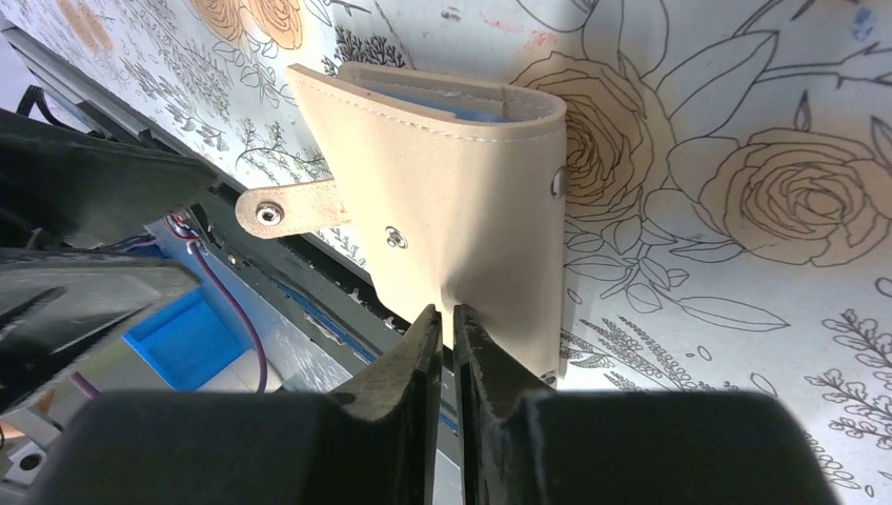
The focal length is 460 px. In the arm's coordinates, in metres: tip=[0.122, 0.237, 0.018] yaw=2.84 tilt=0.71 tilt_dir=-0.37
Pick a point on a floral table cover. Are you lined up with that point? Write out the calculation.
Floral table cover: at (726, 95)
Spot straight below the gripper: (448, 313)
Offset right in the picture: about 0.048 m
Offset up in the picture: about 0.086 m
Picture right, in the arm's axes = (cos(yaw), sin(yaw)) = (cos(2.84), sin(2.84)) = (-0.955, 0.297)
Picture up, in the arm's axes = (-sin(yaw), cos(yaw)) = (-0.297, -0.955)
Move = offset right * picture right + offset up * picture up = 0.048 * (-0.955, 0.297) + 0.086 * (-0.297, -0.955) = (-0.071, -0.068) m
Goal = tip + move = (0.122, 0.237) + (-0.071, -0.068) = (0.051, 0.169) m
Distance to move = sqrt((-0.071)^2 + (-0.068)^2) = 0.098 m
Lined up (within 0.02 m)? 0.098 >= 0.02, so no
